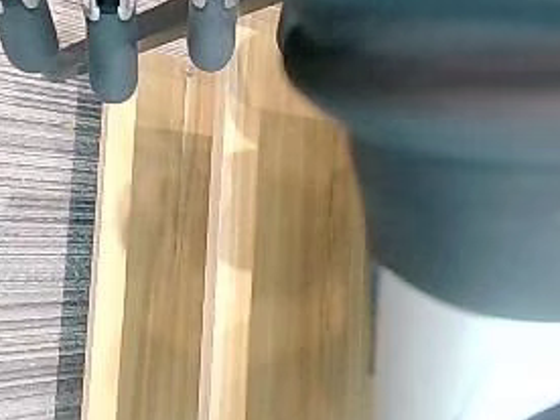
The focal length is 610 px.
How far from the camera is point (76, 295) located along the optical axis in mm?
618

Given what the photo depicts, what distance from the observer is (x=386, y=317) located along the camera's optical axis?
6.4 cm

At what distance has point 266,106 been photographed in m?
0.415

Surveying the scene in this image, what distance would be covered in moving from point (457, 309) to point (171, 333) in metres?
0.541

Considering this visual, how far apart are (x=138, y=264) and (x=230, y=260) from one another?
0.567ft

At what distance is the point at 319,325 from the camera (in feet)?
1.483

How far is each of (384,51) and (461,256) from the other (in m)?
0.019

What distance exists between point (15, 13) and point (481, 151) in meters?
0.130

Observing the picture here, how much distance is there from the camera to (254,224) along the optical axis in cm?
41.7

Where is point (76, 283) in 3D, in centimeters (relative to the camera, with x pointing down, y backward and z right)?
(7.7, -61.7, -21.1)

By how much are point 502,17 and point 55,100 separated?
1.989 feet

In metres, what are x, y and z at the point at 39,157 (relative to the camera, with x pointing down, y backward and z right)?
(-0.053, -0.582, -0.240)

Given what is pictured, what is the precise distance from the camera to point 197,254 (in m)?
0.593

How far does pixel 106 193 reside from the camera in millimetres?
537

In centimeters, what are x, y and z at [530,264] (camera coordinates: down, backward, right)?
(0.4, -5.5, 2.0)

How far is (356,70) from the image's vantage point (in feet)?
0.171

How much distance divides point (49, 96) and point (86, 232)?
0.147 m

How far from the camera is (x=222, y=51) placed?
0.168 meters
